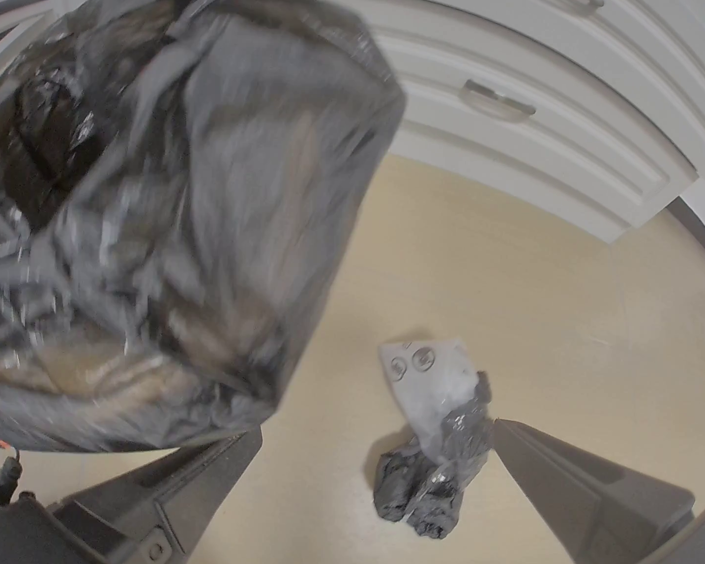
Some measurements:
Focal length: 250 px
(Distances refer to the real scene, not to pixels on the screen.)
[request] How far are the point at (x=528, y=119) and the point at (x=526, y=172) from each other?
[reply] 10.5 cm.
[request] Out of the point at (x=504, y=367) and the point at (x=483, y=228), which one is the farther away?
[reply] The point at (x=483, y=228).
[request] Which is farther away in this picture, the point at (x=466, y=260) or the point at (x=344, y=444)?
[reply] The point at (x=466, y=260).
[request] Which is nearest the camera out of the point at (x=550, y=380) and the point at (x=526, y=172)?
[reply] The point at (x=550, y=380).
